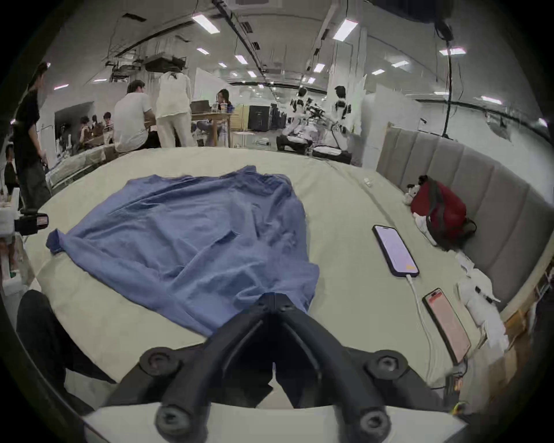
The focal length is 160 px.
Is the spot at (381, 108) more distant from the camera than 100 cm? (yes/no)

Yes

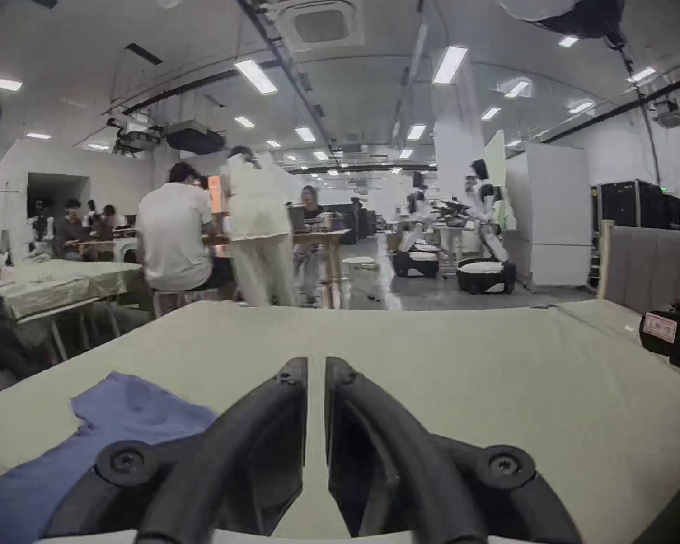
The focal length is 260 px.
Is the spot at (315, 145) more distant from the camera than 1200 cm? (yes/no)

No

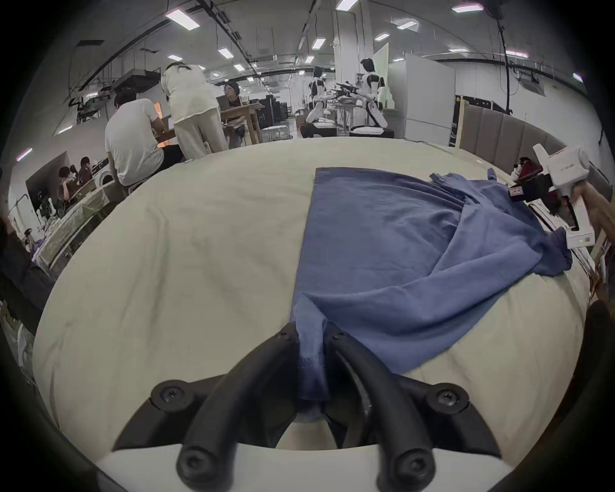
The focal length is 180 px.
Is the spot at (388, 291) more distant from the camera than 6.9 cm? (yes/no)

Yes

